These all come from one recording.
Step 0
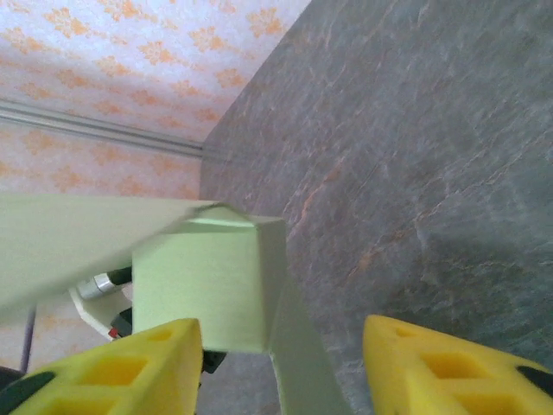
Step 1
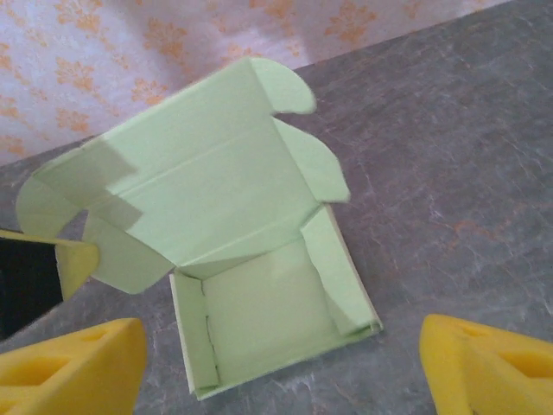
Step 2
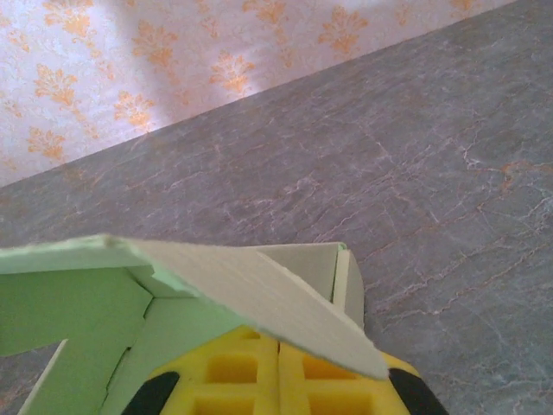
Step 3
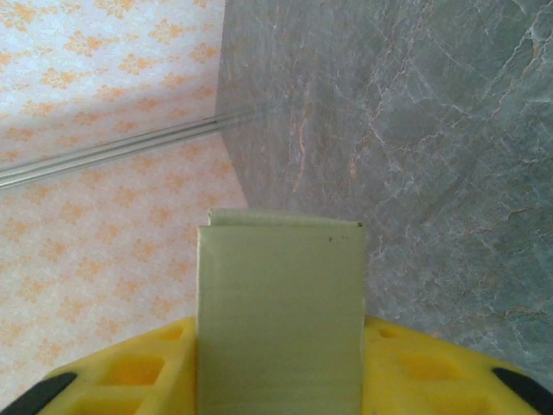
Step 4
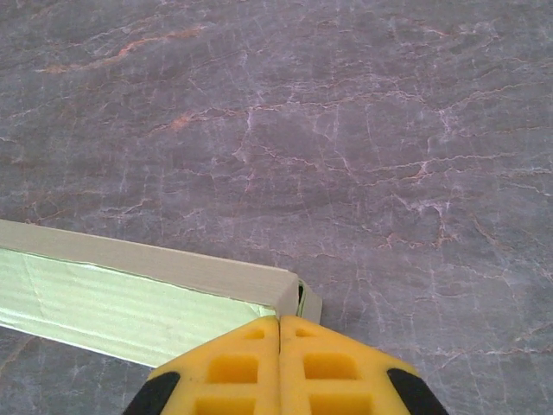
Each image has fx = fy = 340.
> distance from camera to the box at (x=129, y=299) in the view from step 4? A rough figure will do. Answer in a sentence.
I'd say 0.12m.
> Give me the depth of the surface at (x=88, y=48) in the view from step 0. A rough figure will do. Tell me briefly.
Roughly 0.53m.
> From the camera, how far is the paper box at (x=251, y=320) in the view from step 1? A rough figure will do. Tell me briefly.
Somewhere near 0.30m.
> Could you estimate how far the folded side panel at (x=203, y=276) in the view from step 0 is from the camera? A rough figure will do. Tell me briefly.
About 0.11m from the camera.
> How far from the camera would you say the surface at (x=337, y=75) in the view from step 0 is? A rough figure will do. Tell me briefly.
Around 0.36m.
